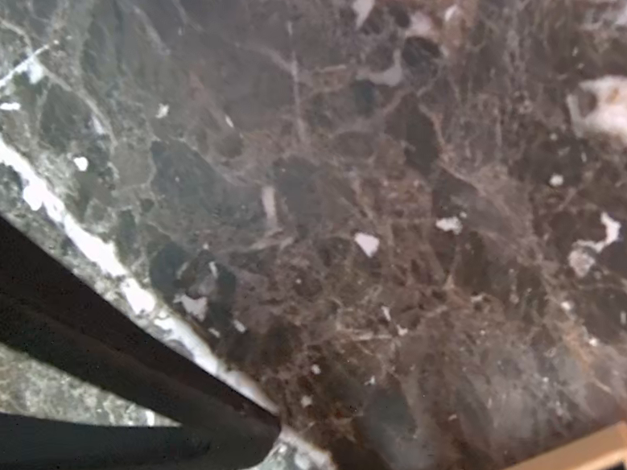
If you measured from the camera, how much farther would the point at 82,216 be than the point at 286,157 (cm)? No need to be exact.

4

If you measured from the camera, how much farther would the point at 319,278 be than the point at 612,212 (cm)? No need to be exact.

3

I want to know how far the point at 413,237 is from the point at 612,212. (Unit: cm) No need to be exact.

4

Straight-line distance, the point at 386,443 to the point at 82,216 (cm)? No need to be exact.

11

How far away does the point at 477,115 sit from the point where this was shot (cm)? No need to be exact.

12

